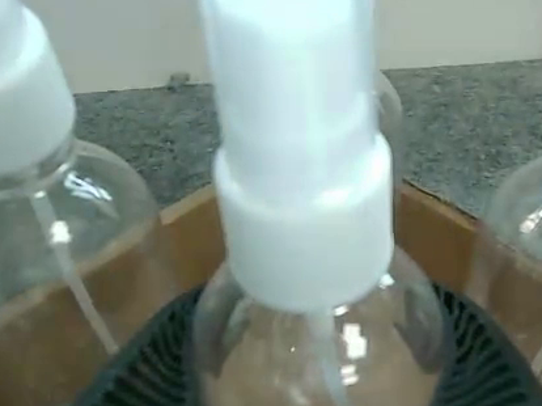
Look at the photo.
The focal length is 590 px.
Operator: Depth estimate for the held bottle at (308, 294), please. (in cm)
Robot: Measured from the camera, the held bottle at (308, 294) is 8.2 centimeters away.
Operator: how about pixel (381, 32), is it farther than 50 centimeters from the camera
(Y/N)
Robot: N
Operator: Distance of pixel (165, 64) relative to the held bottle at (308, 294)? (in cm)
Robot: Straight-line distance, the held bottle at (308, 294) to pixel (165, 64): 26.2 centimeters.
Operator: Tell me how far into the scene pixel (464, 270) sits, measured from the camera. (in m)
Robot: The camera sees pixel (464, 270) at a depth of 0.180 meters.
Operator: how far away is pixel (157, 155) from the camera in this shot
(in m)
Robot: In camera coordinates, pixel (157, 155) has a depth of 0.280 meters.
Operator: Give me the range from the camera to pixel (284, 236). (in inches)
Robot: In camera coordinates, pixel (284, 236) has a depth of 3.0 inches.
